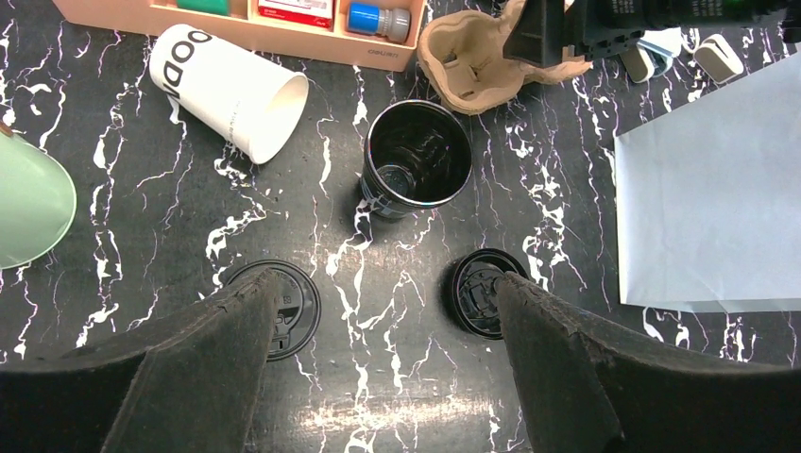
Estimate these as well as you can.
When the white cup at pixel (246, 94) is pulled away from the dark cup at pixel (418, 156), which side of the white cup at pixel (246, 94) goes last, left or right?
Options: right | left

right

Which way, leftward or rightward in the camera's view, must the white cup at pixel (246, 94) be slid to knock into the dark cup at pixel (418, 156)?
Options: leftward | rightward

rightward

